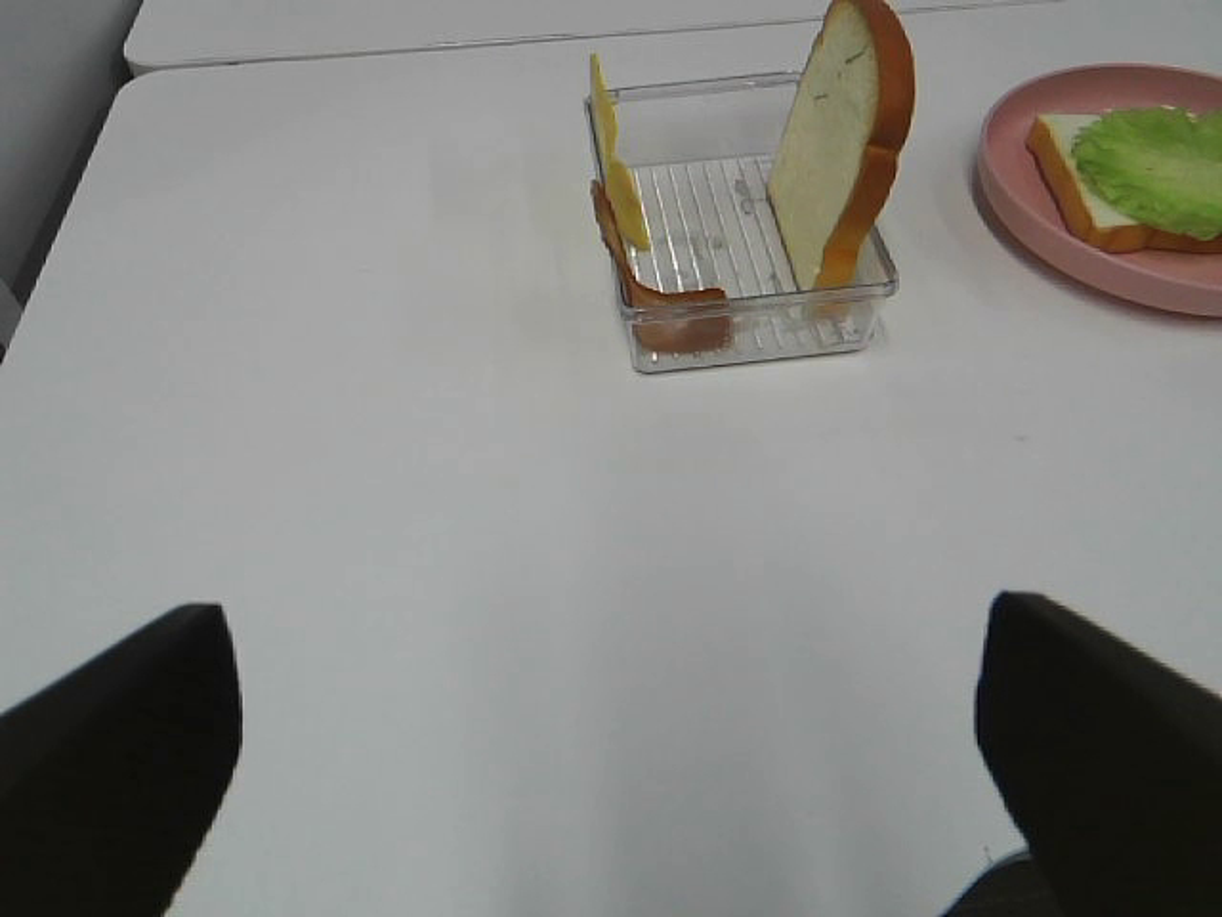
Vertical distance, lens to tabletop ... 35 centimetres
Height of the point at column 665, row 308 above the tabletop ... 4 centimetres
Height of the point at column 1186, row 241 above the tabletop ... 2 centimetres
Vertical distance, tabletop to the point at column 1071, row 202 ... 2 centimetres
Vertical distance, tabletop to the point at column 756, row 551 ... 0 centimetres
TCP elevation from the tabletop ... 24 centimetres
